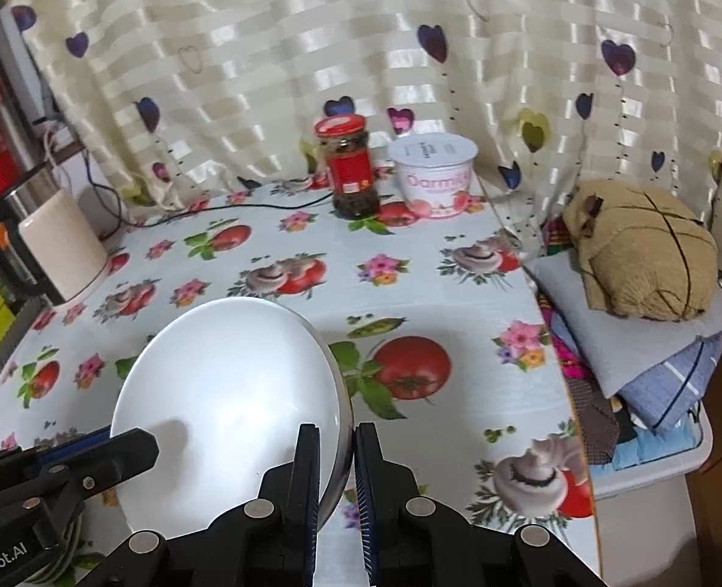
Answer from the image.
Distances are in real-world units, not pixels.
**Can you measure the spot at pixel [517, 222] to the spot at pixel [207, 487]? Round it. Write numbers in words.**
twenty-four inches

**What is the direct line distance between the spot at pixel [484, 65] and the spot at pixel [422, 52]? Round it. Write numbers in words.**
five inches

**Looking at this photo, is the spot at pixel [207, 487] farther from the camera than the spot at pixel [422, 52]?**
no

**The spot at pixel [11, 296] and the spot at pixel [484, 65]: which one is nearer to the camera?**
the spot at pixel [484, 65]

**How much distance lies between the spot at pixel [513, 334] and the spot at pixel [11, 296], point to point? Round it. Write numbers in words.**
thirty-two inches

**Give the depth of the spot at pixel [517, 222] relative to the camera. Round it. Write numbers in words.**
twenty-four inches

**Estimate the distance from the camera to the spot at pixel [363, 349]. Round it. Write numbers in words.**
thirteen inches

